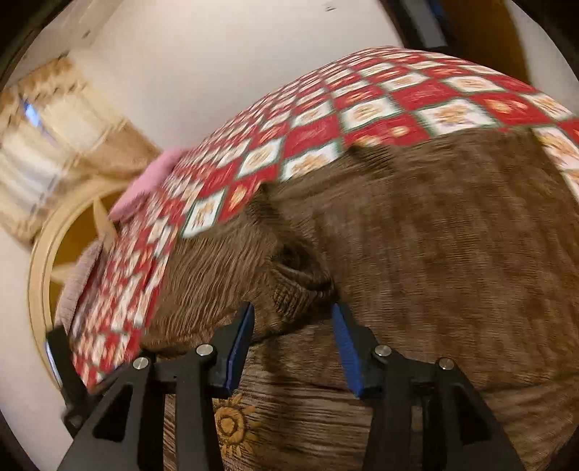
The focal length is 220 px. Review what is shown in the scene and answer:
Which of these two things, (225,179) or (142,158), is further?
(142,158)

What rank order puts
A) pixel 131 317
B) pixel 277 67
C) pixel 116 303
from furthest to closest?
pixel 277 67 > pixel 116 303 > pixel 131 317

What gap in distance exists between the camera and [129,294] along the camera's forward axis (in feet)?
1.30

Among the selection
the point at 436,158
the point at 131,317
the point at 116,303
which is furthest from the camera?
the point at 116,303

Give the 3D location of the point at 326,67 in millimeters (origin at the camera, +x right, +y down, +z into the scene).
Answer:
(154, -794, 729)

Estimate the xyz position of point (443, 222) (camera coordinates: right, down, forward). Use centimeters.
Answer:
(9.1, -1.6, 11.0)

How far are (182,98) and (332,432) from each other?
7.275 feet

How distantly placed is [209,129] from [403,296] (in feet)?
7.02

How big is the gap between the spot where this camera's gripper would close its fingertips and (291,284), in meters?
0.02

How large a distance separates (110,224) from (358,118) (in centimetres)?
160.3

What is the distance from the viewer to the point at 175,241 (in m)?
0.34

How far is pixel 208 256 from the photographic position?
24.4 centimetres

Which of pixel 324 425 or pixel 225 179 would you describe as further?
pixel 225 179

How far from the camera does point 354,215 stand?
0.533 ft

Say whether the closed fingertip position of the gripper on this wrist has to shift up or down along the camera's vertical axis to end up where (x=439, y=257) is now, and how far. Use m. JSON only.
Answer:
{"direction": "up", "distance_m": 0.032}

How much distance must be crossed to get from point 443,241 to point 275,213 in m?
0.16

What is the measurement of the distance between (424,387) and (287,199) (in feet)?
0.67

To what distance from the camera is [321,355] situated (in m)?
0.11

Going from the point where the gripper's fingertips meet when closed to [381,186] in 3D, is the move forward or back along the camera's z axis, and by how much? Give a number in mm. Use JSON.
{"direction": "forward", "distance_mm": 31}

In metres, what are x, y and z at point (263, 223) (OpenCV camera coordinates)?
(-0.027, -0.025, 0.217)

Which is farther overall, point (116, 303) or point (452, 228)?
point (116, 303)

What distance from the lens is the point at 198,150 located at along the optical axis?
97.1 cm

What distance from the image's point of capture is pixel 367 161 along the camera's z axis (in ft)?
0.60

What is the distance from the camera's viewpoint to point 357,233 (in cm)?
14.9

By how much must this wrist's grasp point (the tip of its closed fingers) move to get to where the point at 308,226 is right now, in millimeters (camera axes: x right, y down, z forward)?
(13, -55, 55)

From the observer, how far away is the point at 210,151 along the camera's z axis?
2.297 feet

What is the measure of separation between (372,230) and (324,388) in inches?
4.03
